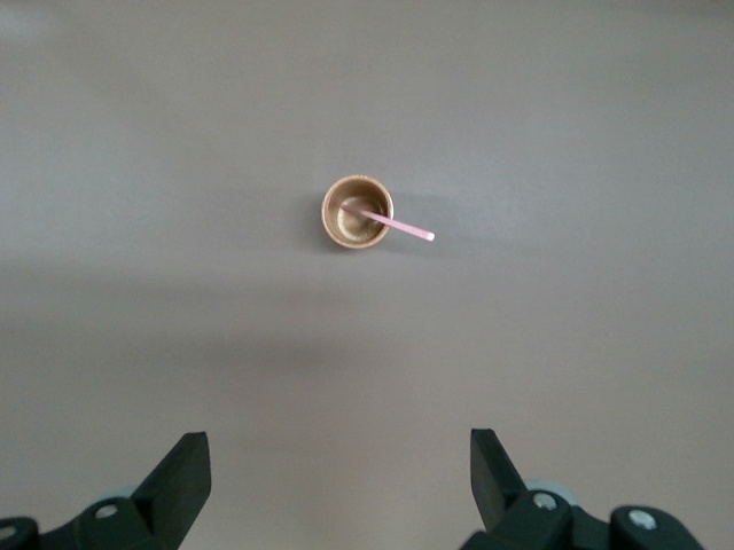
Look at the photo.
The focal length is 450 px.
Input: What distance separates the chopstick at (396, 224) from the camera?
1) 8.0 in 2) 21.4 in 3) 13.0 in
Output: 2) 21.4 in
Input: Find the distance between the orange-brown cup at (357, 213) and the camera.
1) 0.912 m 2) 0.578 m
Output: 2) 0.578 m
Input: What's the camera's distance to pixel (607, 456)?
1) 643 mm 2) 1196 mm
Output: 1) 643 mm
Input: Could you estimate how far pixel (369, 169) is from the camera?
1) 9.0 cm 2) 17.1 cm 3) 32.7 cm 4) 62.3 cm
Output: 4) 62.3 cm
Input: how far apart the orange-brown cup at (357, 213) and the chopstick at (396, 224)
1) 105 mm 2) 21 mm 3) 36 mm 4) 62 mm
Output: 4) 62 mm
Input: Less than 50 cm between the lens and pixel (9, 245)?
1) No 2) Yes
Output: 1) No
